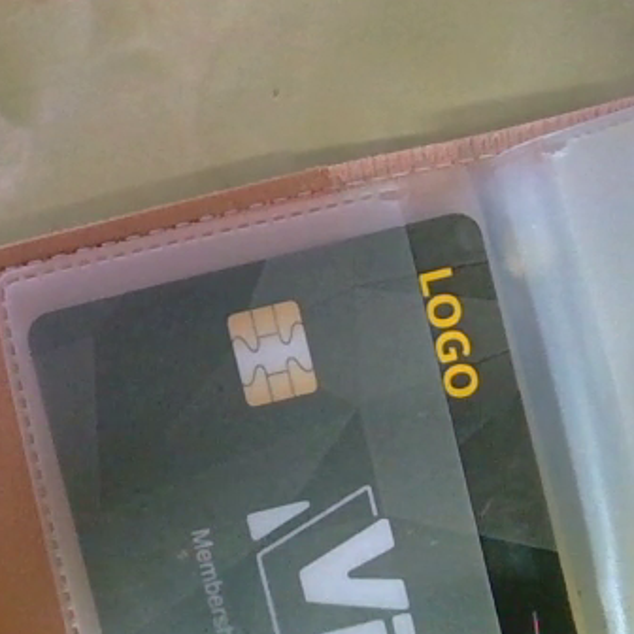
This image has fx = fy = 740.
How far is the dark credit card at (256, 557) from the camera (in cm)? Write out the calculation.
True size: about 5.4 cm
Opposite edges: (94, 596), (540, 489)
Apparent size = sqrt((540 - 94)^2 + (596 - 489)^2) = 459 px
Distance from the camera = focal length * true size / apparent size = 740 * 5.4 / 459 = 8.7 cm
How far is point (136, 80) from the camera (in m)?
0.10
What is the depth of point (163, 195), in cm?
9.6
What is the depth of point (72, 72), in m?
0.10
